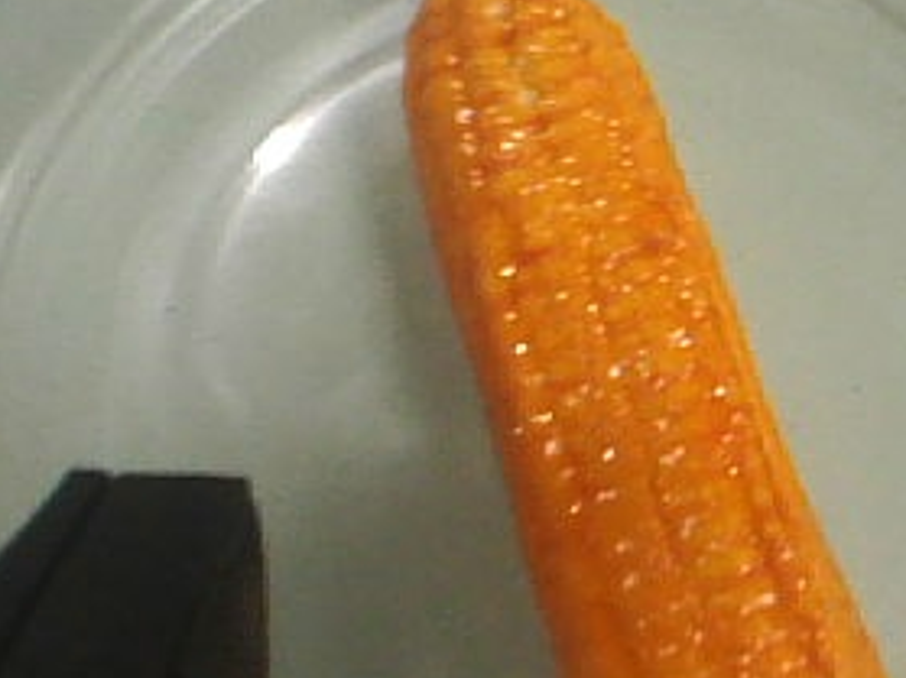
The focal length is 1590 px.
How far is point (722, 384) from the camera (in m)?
0.203
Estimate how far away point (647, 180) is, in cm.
21.2
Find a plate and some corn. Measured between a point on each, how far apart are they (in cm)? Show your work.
Plate: at (144, 257), depth ≈ 23.7 cm
Corn: at (719, 673), depth ≈ 18.9 cm
Gap across the image ≈ 9.7 cm
Depth gap = 23.7 - 18.9 = 4.8 cm
Straight-line distance = sqrt(gap across the image^2 + depth gap^2) = sqrt(9.7^2 + 4.8^2) = 10.8 cm
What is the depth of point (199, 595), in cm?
9.6
